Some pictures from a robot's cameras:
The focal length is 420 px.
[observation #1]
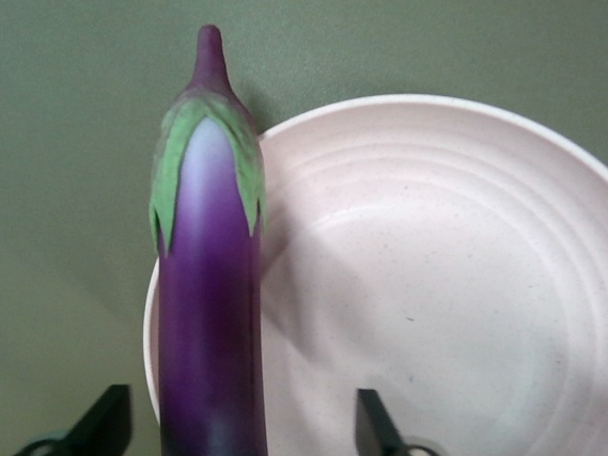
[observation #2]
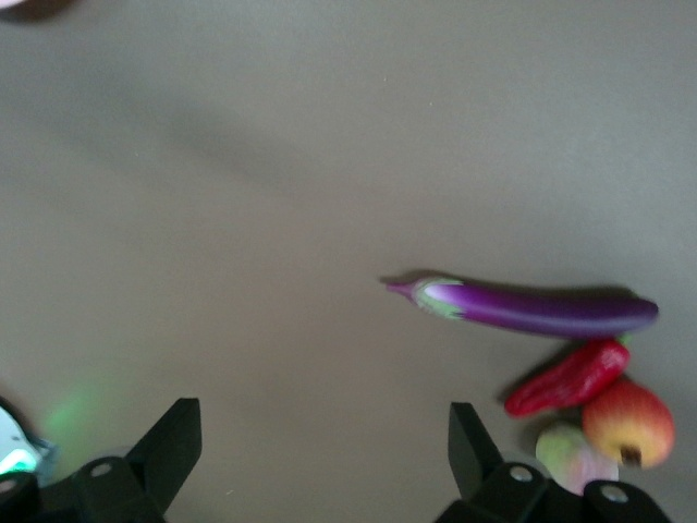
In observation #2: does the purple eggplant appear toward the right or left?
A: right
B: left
A
